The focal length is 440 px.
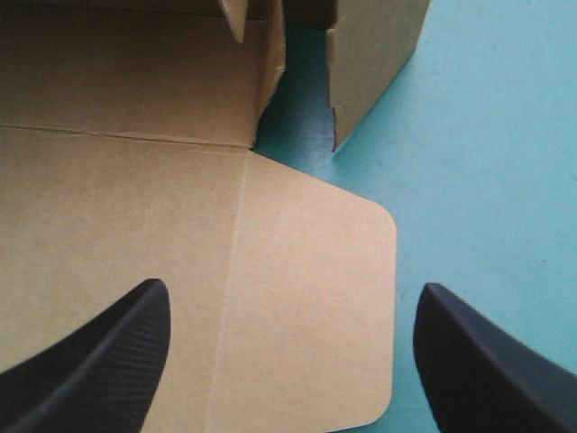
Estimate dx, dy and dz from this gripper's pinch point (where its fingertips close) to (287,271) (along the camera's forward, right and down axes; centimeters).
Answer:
(14.9, -0.1, 1.4)

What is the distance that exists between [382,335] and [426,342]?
5.97 inches

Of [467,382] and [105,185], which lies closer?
[467,382]

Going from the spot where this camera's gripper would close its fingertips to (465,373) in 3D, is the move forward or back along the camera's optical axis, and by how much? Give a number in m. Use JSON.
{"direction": "back", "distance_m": 0.030}

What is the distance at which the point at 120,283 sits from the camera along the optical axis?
27.7 cm

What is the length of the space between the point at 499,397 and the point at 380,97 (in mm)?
242

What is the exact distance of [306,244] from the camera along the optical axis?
274 millimetres

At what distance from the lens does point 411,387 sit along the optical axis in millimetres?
248

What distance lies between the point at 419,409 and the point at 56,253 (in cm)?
23.7

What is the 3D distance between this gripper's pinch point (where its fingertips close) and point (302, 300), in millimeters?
146

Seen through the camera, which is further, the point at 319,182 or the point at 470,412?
the point at 319,182

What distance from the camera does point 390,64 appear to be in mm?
274

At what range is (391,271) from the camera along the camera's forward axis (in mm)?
266

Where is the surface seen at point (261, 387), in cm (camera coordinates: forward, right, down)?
(25.4, -1.5, 10.9)

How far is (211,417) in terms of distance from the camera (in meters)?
0.25

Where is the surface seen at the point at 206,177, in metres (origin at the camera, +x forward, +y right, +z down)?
(0.292, -0.053, -0.012)

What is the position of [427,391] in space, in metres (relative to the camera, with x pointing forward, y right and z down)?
(0.112, 0.035, 0.049)

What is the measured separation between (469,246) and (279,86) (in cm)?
16.0

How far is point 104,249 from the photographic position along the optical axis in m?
0.28

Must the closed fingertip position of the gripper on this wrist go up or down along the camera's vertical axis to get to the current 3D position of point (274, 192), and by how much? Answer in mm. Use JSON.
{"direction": "up", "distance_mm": 34}

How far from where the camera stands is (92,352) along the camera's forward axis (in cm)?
8.2

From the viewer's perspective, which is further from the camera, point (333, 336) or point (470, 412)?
point (333, 336)

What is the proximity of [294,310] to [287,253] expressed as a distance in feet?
0.11

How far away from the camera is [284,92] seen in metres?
0.30

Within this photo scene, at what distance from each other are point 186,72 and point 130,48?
4.7 cm
